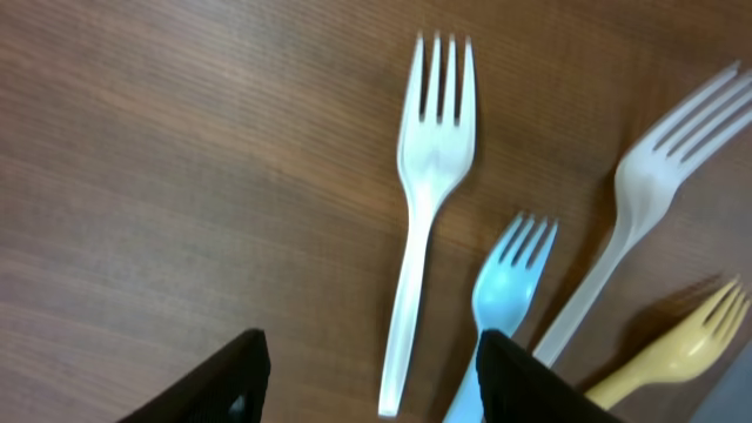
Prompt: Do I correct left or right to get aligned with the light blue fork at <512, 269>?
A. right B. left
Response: A

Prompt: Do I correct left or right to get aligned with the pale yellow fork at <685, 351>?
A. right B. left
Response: A

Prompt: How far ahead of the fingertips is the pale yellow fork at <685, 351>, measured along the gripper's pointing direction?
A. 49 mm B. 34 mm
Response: A

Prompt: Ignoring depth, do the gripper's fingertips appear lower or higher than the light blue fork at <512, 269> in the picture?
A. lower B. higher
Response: A

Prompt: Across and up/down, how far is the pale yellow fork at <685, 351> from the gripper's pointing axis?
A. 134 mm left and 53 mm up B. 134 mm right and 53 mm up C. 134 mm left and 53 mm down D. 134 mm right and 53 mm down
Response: D

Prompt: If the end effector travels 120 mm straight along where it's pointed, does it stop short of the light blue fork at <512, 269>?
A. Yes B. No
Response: B

